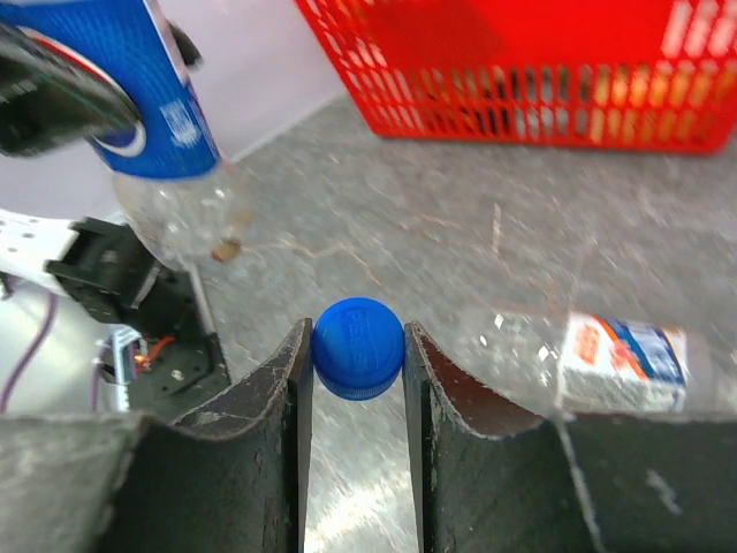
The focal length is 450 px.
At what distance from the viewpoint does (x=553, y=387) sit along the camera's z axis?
0.311 meters

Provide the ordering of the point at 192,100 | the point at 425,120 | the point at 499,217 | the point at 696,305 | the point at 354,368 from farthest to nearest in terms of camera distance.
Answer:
the point at 425,120
the point at 499,217
the point at 696,305
the point at 192,100
the point at 354,368

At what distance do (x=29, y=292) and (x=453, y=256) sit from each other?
63.5 cm

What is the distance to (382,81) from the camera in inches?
19.48

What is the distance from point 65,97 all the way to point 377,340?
0.474 ft

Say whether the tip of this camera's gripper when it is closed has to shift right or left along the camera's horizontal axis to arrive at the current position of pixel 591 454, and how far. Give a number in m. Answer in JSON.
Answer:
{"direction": "right", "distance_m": 0.021}

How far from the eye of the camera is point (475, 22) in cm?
39.0

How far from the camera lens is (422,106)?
0.509 meters

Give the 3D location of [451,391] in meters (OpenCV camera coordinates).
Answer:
(0.017, 0.022, 0.089)

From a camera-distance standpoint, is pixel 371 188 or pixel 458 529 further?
pixel 371 188

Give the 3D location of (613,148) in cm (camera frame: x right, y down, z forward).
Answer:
(24.8, -13.1, 45.0)

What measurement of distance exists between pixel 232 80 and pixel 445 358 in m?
0.693

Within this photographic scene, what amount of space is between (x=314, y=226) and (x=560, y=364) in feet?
1.103

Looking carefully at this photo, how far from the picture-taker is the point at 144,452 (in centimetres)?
4.1

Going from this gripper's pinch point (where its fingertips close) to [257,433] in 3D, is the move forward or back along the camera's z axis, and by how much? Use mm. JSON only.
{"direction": "back", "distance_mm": 79}

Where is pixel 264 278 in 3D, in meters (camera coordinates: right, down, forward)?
(-0.120, 0.000, 0.528)

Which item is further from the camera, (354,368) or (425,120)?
(425,120)

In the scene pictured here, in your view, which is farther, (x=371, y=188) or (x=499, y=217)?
(x=371, y=188)

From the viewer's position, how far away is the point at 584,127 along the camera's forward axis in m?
0.447

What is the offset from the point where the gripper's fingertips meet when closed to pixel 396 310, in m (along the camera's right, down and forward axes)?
(0.032, 0.014, 0.295)

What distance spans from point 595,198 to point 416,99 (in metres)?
0.217

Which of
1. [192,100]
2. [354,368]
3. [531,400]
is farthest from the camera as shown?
[531,400]

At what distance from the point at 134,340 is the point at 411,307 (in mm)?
344

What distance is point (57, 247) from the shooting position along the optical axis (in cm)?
41.4

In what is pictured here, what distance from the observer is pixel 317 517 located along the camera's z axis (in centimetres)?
36.1

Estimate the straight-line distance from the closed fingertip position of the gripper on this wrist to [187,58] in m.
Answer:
0.128

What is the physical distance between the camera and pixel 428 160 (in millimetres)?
546
